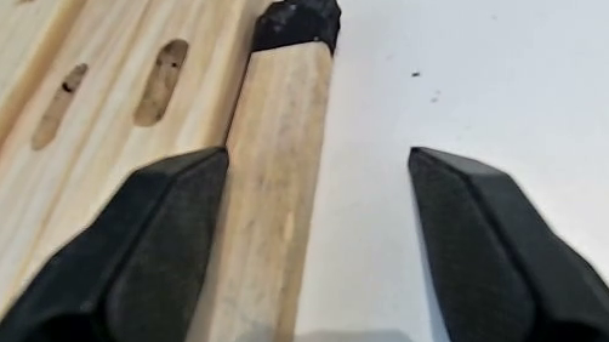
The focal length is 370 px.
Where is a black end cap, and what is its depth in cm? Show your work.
Position in the image: (299, 22)
Edge pixels: (259, 19), (339, 22)
Apparent size = √((339 - 259)² + (22 - 19)²) = 80 px
Actual size ≈ 2.8 cm
Depth = focal length · actual size / apparent size = 370 · 2.8 / 80 = 12.9 cm
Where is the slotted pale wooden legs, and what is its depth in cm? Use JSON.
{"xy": [159, 67], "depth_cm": 11.8}
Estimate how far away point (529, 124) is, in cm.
9.3
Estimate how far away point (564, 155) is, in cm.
8.7
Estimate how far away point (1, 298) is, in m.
0.094
